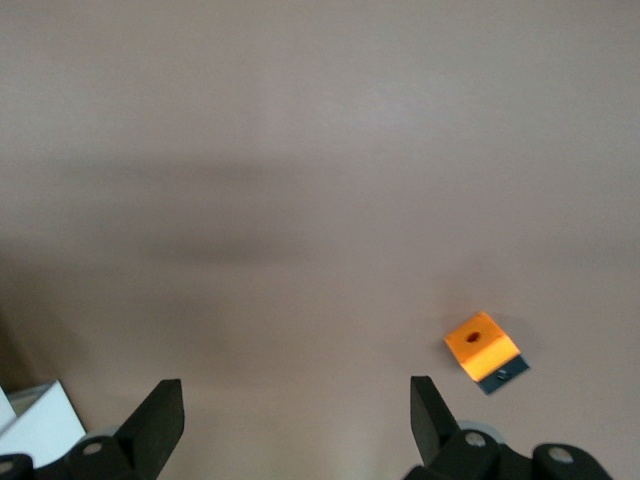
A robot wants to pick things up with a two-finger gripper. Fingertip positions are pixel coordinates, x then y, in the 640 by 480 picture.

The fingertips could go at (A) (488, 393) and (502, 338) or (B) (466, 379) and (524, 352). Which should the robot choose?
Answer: B

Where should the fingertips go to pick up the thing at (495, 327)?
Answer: [[461, 373], [514, 336]]

